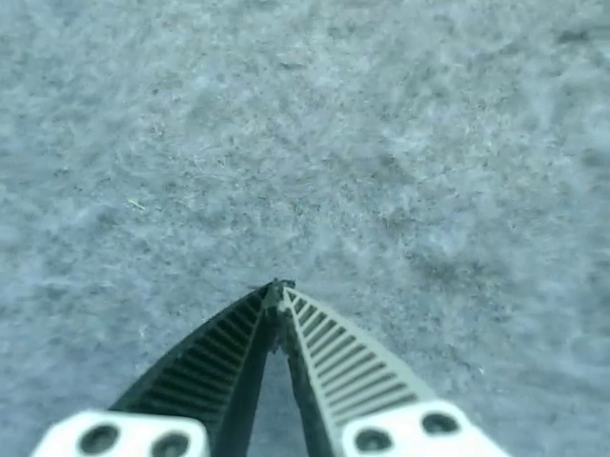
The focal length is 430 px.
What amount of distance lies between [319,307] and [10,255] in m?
0.11

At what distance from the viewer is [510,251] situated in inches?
5.51

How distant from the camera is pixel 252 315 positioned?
0.12 meters

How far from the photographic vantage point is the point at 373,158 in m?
0.14

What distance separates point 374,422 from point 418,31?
130 millimetres

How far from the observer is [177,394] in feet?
0.28

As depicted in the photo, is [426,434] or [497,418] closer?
[426,434]

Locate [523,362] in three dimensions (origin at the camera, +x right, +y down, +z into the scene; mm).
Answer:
(68, 42, 135)

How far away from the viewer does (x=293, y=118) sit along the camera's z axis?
0.483ft

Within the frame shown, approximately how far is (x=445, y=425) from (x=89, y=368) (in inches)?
4.41

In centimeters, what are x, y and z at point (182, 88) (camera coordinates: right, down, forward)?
(-4.3, -4.8, 14.9)

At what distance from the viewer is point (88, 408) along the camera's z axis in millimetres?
135

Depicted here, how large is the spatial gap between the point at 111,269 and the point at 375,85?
0.11m

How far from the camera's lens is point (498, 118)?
0.15m

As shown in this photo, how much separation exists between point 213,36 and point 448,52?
0.270 feet

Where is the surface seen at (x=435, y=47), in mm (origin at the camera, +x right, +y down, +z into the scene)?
(45, -63, 150)

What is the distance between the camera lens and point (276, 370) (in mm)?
134

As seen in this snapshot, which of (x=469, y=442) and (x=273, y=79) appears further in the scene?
(x=273, y=79)

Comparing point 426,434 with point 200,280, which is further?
point 200,280

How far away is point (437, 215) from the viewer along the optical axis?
5.59 inches
